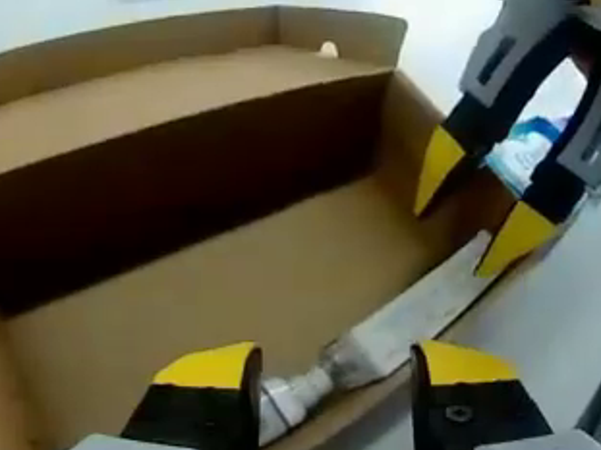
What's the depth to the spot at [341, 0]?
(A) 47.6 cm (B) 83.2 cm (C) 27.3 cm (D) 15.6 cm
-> A
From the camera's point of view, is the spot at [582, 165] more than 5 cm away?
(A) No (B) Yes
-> B
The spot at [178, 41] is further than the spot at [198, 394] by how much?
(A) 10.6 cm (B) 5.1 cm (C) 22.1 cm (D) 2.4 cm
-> C
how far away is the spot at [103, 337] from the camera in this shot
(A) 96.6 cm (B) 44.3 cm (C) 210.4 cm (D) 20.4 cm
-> D
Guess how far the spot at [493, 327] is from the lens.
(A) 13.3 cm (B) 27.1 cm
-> B
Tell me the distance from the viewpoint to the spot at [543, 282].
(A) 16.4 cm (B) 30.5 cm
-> B
